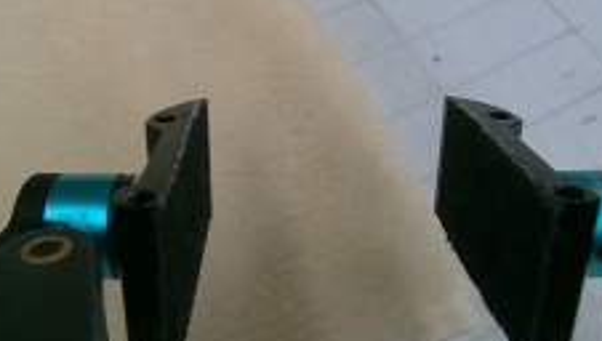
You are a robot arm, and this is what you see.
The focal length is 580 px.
In terms of depth, which comes first from the camera: point 387,166 or point 185,129?
=> Point 185,129
I'd like the distance from the camera to point 94,113. (Unit: cm) Roughly is fine.
=> 16 cm
What's the z-distance of point 416,145 from the camera in cm? Roughly is fine.
=> 16 cm
